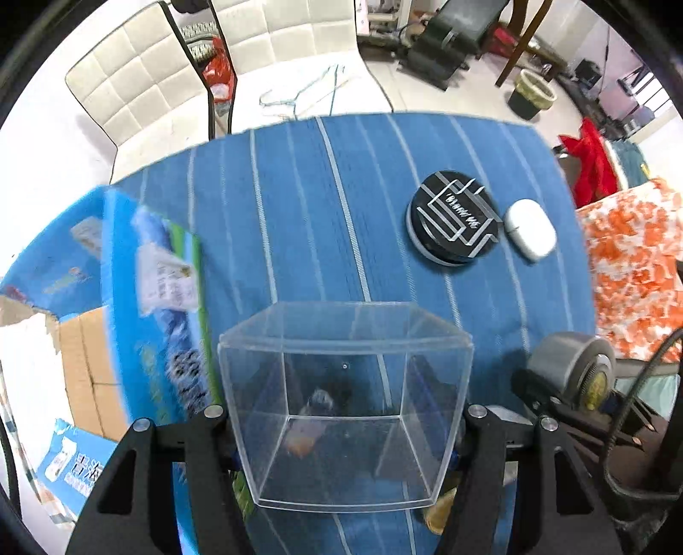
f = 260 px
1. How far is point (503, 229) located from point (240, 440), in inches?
9.9 in.
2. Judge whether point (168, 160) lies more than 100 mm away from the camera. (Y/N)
Y.
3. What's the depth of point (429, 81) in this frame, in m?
1.053 m.
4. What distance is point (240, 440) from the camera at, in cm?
6.8 cm.
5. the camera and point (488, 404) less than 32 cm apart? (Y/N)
Y.
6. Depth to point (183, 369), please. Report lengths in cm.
14.7 cm.
